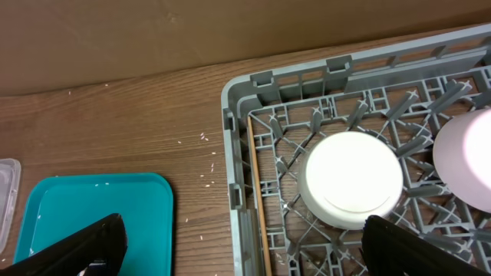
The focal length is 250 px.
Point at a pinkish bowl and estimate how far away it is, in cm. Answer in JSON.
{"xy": [467, 157], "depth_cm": 24.7}
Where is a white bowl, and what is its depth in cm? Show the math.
Pixel: (354, 180)
Edges: (305, 203), (395, 155)
Size in the image = √((395 − 305)² + (203 − 155)²) = 102 px
Actual size ≈ 10.9 cm
Depth = focal length × actual size ÷ size in the image = 250 × 10.9 ÷ 102 = 26.7 cm
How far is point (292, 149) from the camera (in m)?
0.38
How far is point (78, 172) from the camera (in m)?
0.47
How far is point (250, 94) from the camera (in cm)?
35.3
